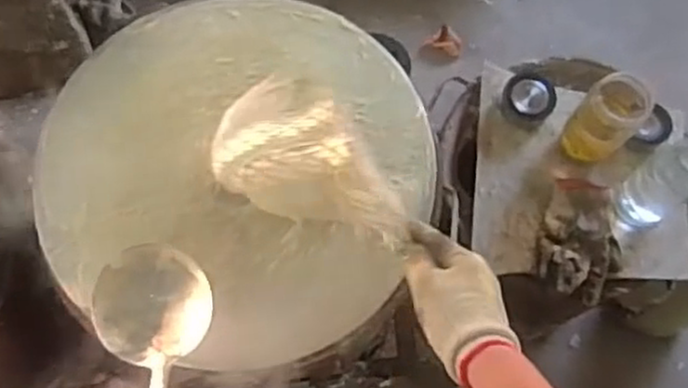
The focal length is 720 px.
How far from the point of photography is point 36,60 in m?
1.15

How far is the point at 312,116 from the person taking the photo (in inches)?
28.15

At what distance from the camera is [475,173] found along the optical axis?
1082 millimetres

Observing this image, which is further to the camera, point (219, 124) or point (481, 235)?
point (481, 235)

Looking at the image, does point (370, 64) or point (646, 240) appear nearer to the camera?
point (370, 64)

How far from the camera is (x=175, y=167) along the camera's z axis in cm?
72.5

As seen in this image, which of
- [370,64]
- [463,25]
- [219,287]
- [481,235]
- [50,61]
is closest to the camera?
[219,287]

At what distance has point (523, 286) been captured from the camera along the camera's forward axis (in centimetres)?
100.1

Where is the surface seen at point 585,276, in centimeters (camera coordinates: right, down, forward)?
(32.6, 11.1, 98.7)

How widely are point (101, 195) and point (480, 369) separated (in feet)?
1.32

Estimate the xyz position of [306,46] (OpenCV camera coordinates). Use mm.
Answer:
(-41, -159, 771)

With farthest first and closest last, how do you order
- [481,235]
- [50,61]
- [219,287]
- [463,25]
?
[463,25], [50,61], [481,235], [219,287]

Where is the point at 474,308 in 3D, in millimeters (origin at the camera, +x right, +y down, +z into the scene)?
(106, 93, 593)

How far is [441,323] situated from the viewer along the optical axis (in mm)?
588

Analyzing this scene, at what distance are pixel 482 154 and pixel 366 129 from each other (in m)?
0.38

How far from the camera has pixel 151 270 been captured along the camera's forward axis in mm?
604

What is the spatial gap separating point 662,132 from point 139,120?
726 mm

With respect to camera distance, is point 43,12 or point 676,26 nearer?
point 43,12

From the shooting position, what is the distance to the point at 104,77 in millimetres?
748

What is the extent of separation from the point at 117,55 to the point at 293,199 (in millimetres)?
259

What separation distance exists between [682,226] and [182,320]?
0.73 meters

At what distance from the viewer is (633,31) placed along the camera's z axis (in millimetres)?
1756

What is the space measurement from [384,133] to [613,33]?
4.145ft
